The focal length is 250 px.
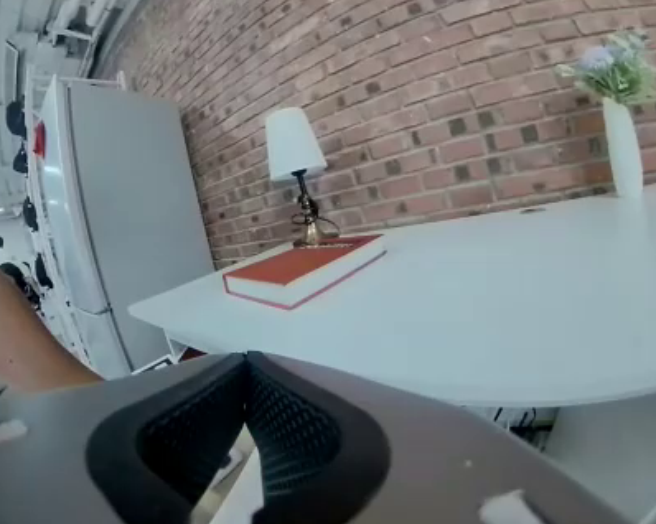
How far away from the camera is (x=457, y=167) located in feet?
2.099

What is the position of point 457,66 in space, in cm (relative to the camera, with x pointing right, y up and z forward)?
(37.6, 48.9, 54.9)

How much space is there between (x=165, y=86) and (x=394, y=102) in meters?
1.185

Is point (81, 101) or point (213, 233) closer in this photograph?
point (81, 101)

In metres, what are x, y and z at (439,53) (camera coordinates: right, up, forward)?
(0.337, 0.534, 0.549)

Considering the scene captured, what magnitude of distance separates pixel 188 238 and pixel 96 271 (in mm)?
407

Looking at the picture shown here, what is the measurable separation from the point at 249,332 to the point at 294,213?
0.666m

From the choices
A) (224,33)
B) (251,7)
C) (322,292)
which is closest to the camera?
(322,292)

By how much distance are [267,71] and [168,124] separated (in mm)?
490

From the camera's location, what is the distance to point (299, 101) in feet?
2.426

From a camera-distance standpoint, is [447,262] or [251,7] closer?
[447,262]

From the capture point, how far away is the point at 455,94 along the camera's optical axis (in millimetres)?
577

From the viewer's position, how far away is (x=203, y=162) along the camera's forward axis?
98.6 cm

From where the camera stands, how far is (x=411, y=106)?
2.067 feet

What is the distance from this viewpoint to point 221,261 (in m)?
1.111

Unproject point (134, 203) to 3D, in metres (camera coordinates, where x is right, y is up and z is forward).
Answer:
(-0.678, 0.204, 0.690)

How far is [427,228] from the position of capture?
642 millimetres

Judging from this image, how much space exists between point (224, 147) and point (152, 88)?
30.00 inches

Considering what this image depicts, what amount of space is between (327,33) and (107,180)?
889 mm

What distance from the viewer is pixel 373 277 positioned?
37.6 centimetres

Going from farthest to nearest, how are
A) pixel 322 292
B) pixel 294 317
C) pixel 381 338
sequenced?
pixel 322 292
pixel 294 317
pixel 381 338

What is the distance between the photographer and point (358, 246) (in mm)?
430

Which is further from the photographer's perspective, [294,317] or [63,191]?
[63,191]
